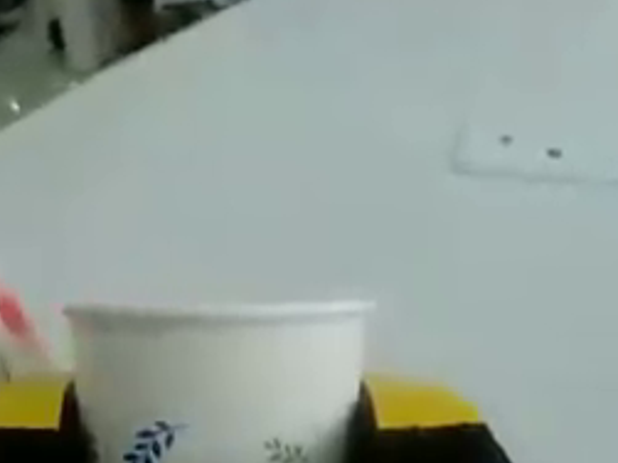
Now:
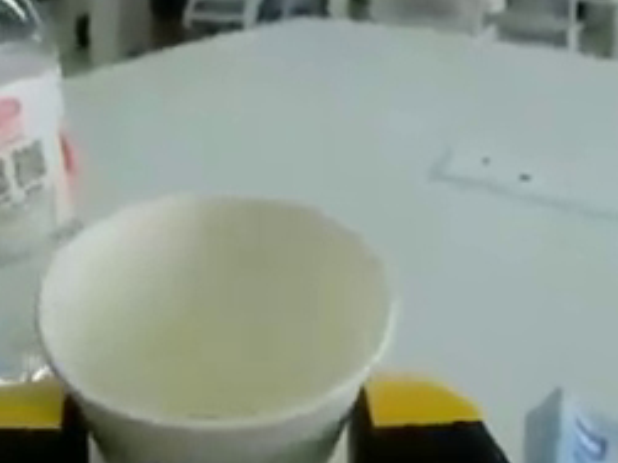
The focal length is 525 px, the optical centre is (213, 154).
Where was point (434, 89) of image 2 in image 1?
[429, 52]
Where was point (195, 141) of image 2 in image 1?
[180, 169]
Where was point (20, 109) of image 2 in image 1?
out of view
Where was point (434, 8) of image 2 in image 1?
out of view
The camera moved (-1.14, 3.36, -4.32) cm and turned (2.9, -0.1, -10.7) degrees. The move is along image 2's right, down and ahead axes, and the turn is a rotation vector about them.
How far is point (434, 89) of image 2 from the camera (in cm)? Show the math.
Same point in image 1: (429, 52)
Lens distortion: too large to triangulate
Depth ≈ 51.6 cm
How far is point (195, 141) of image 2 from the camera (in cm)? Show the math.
Same point in image 1: (180, 169)
Lens distortion: small
Corrected for the turn = (180, 169) rotated by (-2.9, 0.1, 10.7) degrees = (176, 189)
Parallax in y = 189 − 141 = 48 px
Pixels from centre = 189 − 154 = 35 px
Depth = (focal length × move down − pixels from centre × move ahead) ÷ parallax = (525 × 3.36 − 35 × (-4.32)) ÷ 48 = (1764 − (-151.2)) ÷ 48 = 1915.2 ÷ 48 = 39.9 cm
